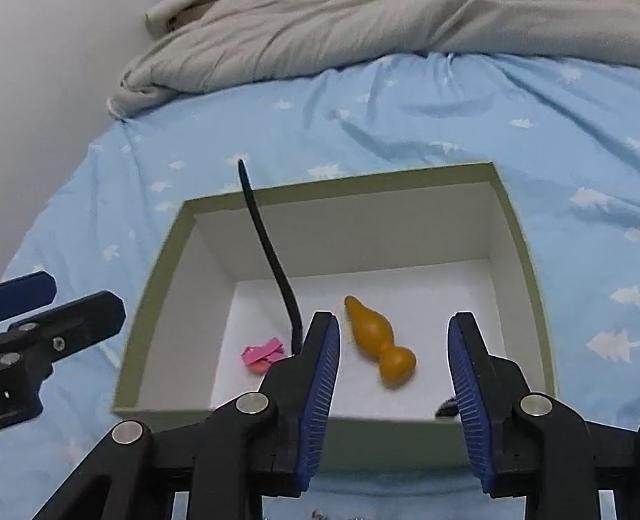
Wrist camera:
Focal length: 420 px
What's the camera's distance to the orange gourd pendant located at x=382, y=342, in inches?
12.0
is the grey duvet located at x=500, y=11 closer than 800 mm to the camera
yes
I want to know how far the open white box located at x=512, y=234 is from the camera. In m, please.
0.240
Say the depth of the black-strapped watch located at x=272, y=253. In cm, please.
31.9
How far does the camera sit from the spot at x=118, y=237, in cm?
50.5
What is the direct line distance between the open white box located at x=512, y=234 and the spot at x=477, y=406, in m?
0.187
